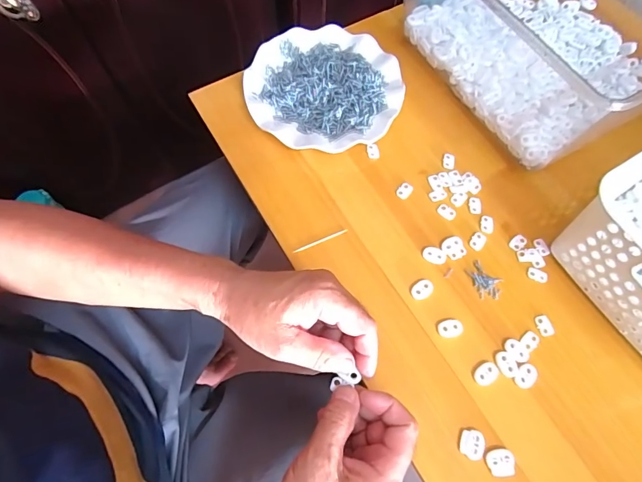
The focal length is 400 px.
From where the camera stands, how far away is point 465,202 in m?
0.43

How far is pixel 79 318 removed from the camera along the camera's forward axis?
16.62 inches

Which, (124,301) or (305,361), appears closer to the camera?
(305,361)

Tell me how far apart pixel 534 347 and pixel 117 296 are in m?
0.38

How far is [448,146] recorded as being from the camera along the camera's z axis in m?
0.46

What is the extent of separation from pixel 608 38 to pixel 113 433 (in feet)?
2.35

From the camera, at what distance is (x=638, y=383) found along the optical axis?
0.36 m

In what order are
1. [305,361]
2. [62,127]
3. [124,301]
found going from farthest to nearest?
[62,127] → [124,301] → [305,361]

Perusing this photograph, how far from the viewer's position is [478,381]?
14.05 inches

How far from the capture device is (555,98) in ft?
1.53

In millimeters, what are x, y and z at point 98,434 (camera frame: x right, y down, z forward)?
(-177, 153, 315)

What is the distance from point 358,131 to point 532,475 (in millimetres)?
362

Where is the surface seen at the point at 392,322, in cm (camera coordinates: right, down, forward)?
(6.8, 7.7, 37.3)

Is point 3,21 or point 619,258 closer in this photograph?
point 619,258

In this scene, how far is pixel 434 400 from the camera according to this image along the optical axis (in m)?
0.35

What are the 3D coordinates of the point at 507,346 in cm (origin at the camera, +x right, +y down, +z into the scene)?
(17.3, 9.8, 36.9)

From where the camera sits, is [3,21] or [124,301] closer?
[124,301]

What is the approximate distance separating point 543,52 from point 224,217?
0.40 m

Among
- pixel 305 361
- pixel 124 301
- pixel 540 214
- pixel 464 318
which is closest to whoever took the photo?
pixel 305 361

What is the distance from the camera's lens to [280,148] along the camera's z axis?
0.45 metres

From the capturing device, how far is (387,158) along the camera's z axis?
45.8 cm

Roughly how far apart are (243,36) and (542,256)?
633mm

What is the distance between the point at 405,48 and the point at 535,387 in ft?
1.40
